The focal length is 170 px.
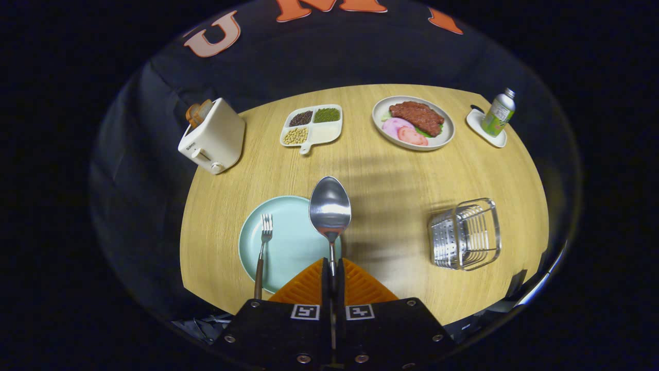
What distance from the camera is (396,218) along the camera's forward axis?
0.921 ft

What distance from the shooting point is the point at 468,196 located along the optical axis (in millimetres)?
256

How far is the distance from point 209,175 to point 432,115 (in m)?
0.663

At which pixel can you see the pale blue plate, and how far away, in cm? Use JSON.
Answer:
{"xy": [288, 252], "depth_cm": 28.8}

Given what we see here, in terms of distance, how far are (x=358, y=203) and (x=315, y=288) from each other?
0.750 feet

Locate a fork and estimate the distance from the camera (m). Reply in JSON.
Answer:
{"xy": [263, 247], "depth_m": 0.287}

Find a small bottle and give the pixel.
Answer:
(499, 113)

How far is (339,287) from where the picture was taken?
9.1 centimetres

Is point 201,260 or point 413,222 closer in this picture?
point 413,222

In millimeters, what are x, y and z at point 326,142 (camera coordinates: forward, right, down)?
(361, -17, -127)

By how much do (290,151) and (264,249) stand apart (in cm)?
26.6

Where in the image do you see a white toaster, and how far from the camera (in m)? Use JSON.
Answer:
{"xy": [213, 138], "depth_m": 0.315}

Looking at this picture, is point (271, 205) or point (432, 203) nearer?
point (432, 203)

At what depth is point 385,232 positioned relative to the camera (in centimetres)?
27.6

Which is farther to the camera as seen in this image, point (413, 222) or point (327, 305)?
point (413, 222)

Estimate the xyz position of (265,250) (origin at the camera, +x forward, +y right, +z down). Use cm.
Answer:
(29.6, -13.5, 13.1)

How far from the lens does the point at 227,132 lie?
369 millimetres

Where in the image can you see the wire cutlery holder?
(465, 234)

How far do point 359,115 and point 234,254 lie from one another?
1.635ft

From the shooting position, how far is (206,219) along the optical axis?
367 millimetres

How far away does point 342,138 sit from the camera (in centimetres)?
37.5

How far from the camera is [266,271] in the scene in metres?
0.276
